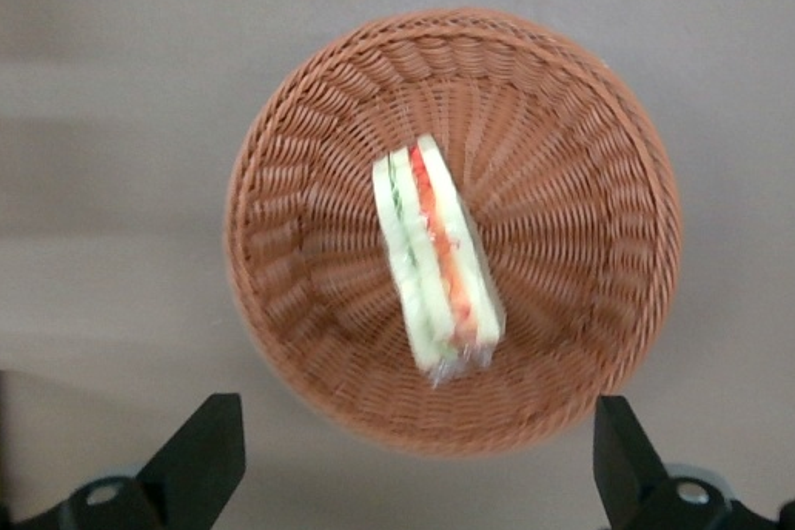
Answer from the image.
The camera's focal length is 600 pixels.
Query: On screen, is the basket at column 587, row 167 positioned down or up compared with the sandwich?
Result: up
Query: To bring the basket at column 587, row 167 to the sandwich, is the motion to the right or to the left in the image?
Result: left
